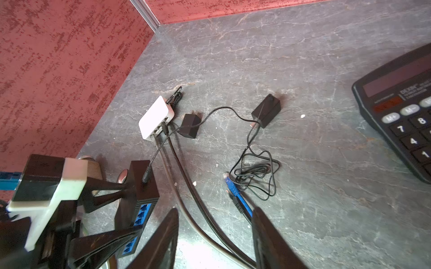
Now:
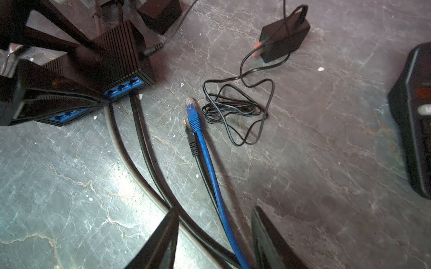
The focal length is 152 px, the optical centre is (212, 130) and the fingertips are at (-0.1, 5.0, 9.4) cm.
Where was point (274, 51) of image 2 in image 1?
[265, 121]
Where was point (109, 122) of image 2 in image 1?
[181, 208]
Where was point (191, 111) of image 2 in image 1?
[228, 182]
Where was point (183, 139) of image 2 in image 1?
[230, 202]
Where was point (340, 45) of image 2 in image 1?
[309, 94]
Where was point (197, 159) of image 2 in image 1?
[244, 214]
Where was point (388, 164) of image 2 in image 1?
[389, 166]
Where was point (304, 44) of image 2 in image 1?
[284, 104]
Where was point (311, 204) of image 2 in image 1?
[340, 221]
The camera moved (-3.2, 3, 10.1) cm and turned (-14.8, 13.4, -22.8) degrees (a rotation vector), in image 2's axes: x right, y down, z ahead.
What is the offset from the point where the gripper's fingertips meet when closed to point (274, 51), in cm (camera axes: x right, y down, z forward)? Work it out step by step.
Same point in image 1: (265, 121)
Lens distortion: small, but non-square pixels can throw off triangulation
Estimated depth ≈ 18.7 cm
Right of the camera ≈ 7.6 cm
Down from the camera ≈ -9.1 cm
From the fingertips = (right, down, depth) − fingertips = (7.6, -9.1, 18.7) − (-0.1, 5.0, 9.4) = (7.7, -14.1, 9.3) cm
Between the fingers? no
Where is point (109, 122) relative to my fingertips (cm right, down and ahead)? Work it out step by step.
Same point in image 1: (181, 208)
Lens distortion: small, but non-square pixels can throw off triangulation
Estimated depth ≈ 19.2 cm
Right of the camera = (x − centre x) × depth / focal length = (109 − 212) × 19.2 / 152 = -13.0 cm
Down from the camera = (y − centre y) × depth / focal length = (122 − 130) × 19.2 / 152 = -1.0 cm
From the fingertips = (right, down, depth) − fingertips = (-13.0, -1.0, 19.2) − (-0.1, 5.0, 9.4) = (-12.9, -6.0, 9.8) cm
Between the fingers? no
